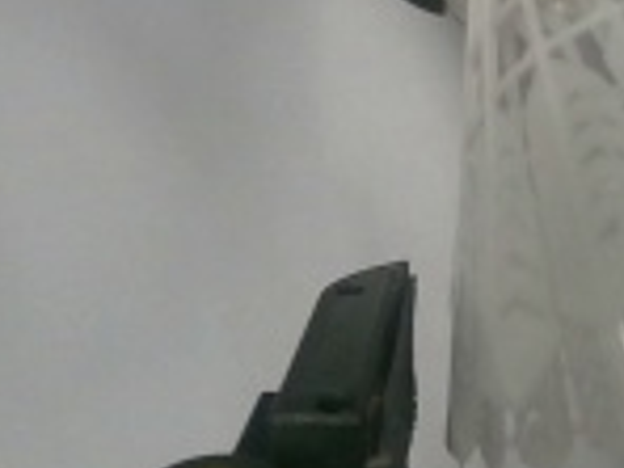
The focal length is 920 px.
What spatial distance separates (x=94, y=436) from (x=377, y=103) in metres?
0.09

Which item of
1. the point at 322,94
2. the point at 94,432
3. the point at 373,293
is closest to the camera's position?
the point at 373,293

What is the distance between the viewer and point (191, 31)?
224mm

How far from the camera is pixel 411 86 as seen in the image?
0.695 ft

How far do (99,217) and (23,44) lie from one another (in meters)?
0.05

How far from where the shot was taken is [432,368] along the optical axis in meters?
0.19

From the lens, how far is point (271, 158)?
210 millimetres

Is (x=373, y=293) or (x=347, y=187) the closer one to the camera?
(x=373, y=293)

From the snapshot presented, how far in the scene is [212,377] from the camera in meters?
0.19

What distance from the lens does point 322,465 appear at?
7.7 cm

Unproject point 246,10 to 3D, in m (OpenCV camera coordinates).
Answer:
(-0.014, -0.052, 0.225)

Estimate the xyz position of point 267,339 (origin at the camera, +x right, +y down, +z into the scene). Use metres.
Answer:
(-0.009, 0.022, 0.194)

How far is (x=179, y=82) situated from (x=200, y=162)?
0.02 meters

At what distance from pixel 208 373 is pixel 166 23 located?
3.36 inches

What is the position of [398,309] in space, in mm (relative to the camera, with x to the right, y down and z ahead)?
(10, 9, 103)

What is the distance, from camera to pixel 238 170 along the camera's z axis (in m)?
0.21

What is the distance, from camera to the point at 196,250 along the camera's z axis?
0.20 metres

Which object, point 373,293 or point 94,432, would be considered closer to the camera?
point 373,293

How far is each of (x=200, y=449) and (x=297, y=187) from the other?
0.06 metres

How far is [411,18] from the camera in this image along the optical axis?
218 millimetres

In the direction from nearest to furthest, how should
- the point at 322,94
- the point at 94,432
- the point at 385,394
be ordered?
the point at 385,394, the point at 94,432, the point at 322,94

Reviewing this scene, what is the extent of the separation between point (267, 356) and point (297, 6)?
8.5 cm

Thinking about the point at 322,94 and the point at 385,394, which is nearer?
the point at 385,394
